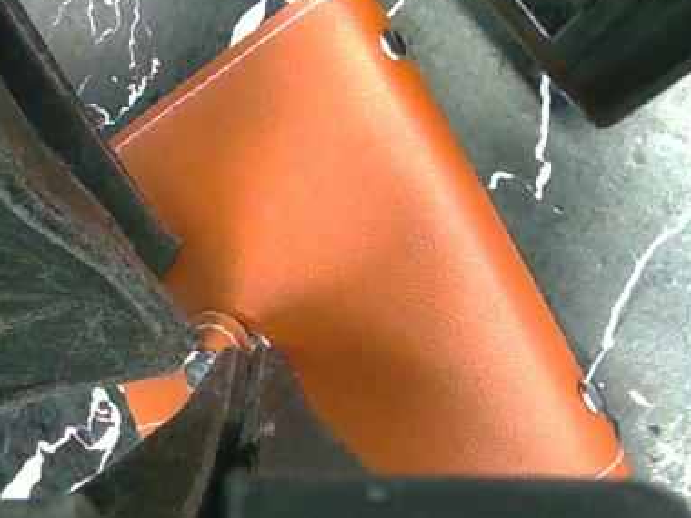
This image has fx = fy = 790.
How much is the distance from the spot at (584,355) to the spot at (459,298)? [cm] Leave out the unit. 3.1
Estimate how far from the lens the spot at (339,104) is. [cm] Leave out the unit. 14.3
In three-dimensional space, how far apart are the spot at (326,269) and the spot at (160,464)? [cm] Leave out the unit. 6.8
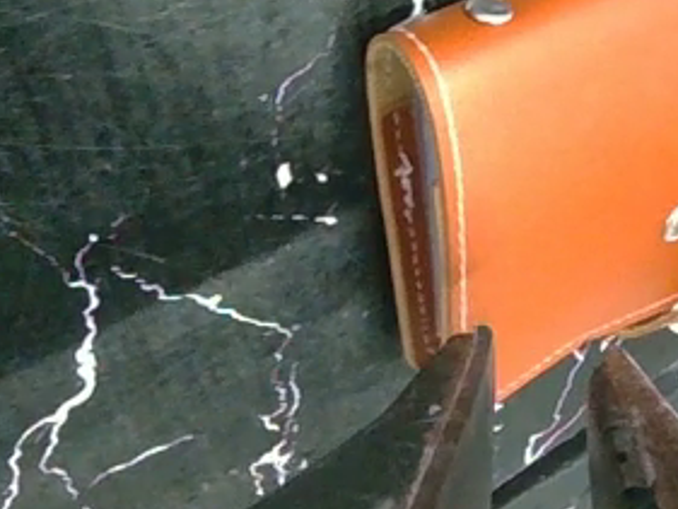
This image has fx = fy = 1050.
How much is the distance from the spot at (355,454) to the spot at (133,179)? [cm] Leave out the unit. 6.2
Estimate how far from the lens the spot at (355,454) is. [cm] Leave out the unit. 9.9
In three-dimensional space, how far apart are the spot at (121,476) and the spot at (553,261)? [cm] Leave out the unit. 7.8
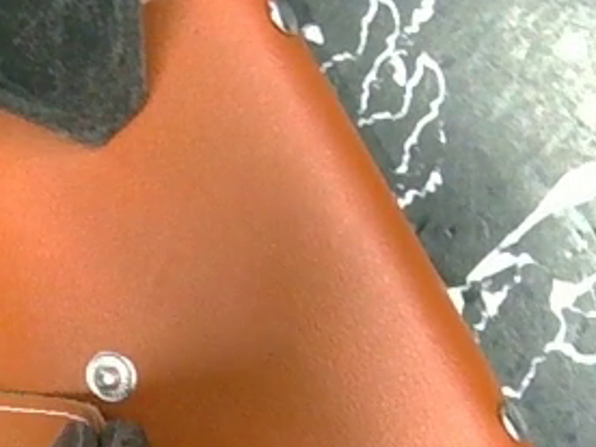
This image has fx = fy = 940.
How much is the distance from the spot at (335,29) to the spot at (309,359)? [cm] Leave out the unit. 5.5
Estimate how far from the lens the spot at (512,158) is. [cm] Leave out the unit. 15.8
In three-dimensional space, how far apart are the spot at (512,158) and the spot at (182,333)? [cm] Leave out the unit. 6.0
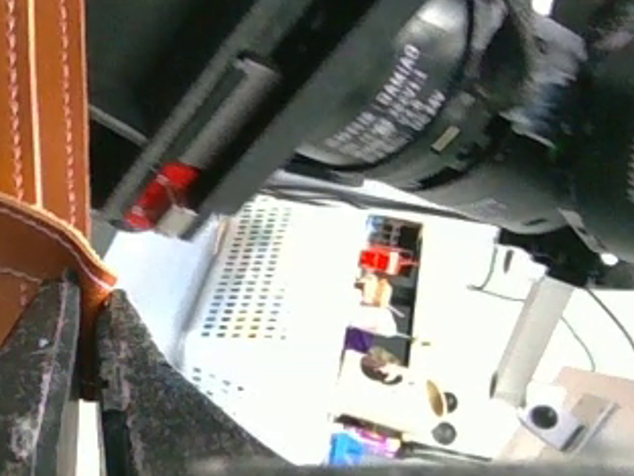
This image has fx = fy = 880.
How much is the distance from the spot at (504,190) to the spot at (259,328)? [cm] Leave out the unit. 56.3
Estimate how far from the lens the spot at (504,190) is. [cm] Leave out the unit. 23.9
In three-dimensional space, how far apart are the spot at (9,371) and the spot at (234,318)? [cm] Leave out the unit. 70.1
